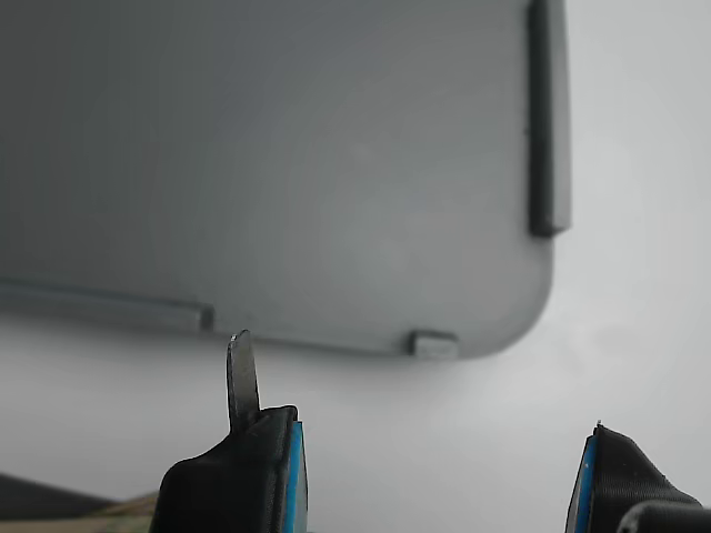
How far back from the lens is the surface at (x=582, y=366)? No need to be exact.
The camera is separated from the surface at (x=582, y=366) by 29 centimetres.
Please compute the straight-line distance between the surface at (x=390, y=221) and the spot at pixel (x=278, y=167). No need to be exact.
Measured in 3D, the distance from the surface at (x=390, y=221) to the spot at pixel (x=278, y=167) is 4 centimetres.
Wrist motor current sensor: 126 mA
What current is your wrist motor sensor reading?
The wrist motor current sensor reads 126 mA.
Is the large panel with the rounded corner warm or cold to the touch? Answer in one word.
Unknown
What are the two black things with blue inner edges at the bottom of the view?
They look like the fingers of your own gripper.
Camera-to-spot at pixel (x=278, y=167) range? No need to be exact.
The spot at pixel (x=278, y=167) appears at a camera distance of 25 centimetres.
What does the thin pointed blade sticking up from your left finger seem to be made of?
It seems to be made of metal.
